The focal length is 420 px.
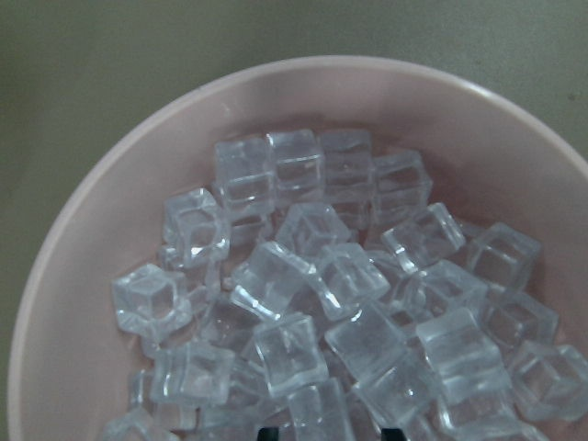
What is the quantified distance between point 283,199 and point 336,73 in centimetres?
5.4

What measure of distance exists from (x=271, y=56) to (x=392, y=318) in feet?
0.520

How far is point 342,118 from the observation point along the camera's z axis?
0.532 ft

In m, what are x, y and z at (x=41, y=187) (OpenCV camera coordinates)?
(-0.140, -0.017, 0.235)

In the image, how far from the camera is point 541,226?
15.6cm

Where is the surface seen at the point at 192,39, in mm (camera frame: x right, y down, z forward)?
(-58, -102, 241)

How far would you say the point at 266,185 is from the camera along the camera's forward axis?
0.165m

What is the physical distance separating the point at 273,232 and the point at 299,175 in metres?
0.026

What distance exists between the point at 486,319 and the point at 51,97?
0.815 feet

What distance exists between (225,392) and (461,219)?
0.118 meters

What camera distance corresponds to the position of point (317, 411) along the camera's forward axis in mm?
157

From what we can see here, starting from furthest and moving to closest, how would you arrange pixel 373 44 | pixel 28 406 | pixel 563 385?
pixel 373 44 → pixel 563 385 → pixel 28 406

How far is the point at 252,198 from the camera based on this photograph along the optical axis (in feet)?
0.545

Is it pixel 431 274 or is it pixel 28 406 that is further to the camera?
pixel 431 274

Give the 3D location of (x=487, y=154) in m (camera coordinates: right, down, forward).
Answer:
(0.068, -0.023, 0.151)

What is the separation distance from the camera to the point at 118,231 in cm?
15.4

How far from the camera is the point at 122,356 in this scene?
0.173 m

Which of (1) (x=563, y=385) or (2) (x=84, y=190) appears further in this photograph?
(1) (x=563, y=385)

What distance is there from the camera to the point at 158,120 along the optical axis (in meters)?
0.133

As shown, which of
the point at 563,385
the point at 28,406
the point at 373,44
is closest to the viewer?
the point at 28,406

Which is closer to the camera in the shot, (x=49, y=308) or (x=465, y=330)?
(x=49, y=308)

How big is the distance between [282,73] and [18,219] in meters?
0.185

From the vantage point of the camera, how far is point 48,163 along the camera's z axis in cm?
23.6
